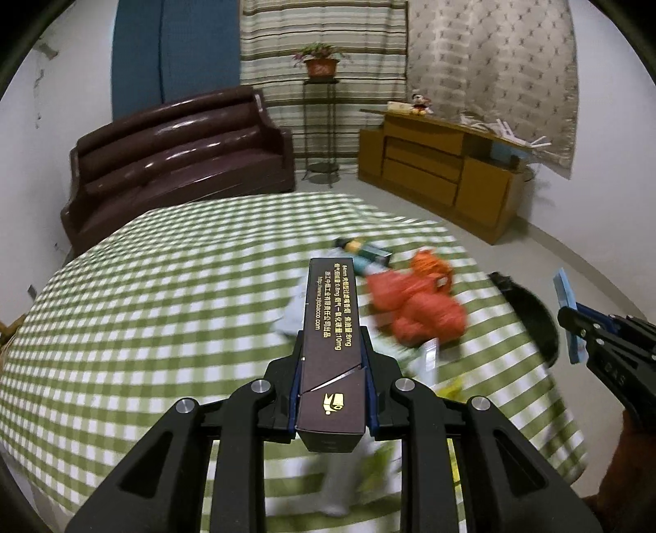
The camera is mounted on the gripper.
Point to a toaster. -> Toaster not visible
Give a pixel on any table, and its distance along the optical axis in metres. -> column 143, row 308, 0.23 metres
